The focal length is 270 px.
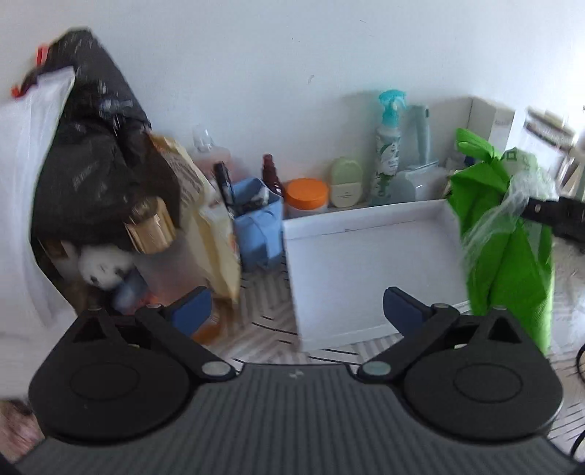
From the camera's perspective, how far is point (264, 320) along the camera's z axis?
1.058 ft

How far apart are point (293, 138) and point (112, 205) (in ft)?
0.907

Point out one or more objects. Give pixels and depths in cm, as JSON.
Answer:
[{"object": "blue pouch", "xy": [256, 227], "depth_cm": 31.5}, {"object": "shallow white rectangular tray", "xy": [366, 256], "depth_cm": 38.1}, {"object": "orange-lidded jar", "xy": [306, 196], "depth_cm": 42.3}, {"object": "teal-capped spray bottle", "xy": [388, 146], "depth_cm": 40.6}, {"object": "black plastic sack", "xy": [95, 146], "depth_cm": 22.2}]

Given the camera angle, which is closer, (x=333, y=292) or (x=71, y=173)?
(x=71, y=173)

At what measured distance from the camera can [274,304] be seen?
1.115 feet

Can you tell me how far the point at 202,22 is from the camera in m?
0.268

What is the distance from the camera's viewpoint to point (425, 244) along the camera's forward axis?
1.267 ft

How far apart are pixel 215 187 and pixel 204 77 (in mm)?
156

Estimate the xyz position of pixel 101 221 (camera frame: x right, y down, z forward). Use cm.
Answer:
(-18.9, -0.3, 21.9)

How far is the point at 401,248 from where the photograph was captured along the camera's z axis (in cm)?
38.6

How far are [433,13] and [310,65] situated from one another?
0.237 m

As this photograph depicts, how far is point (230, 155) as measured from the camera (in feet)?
1.244

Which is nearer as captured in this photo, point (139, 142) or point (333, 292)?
point (139, 142)

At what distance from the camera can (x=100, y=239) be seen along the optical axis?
0.755 feet

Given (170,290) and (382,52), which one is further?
(382,52)

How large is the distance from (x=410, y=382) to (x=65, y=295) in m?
0.352

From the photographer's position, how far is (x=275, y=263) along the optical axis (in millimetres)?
366

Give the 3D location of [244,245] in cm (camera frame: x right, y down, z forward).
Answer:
(-6.0, 2.5, 33.0)
